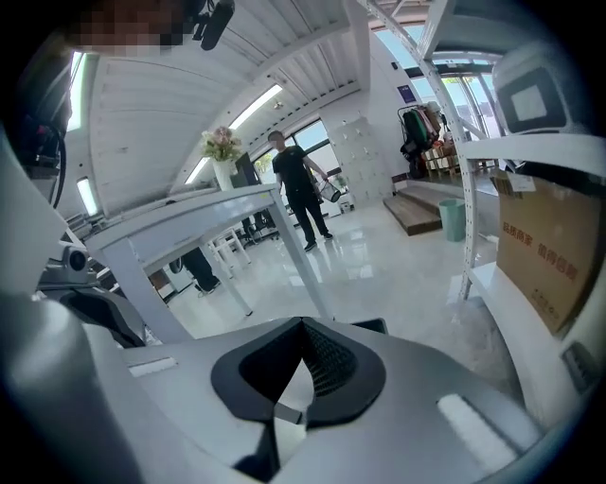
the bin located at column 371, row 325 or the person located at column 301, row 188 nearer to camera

bin

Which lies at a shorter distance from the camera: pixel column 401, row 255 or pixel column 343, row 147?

pixel column 401, row 255

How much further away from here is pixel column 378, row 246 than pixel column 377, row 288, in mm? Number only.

469

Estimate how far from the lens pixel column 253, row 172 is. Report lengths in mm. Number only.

488

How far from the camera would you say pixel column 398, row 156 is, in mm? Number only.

2541

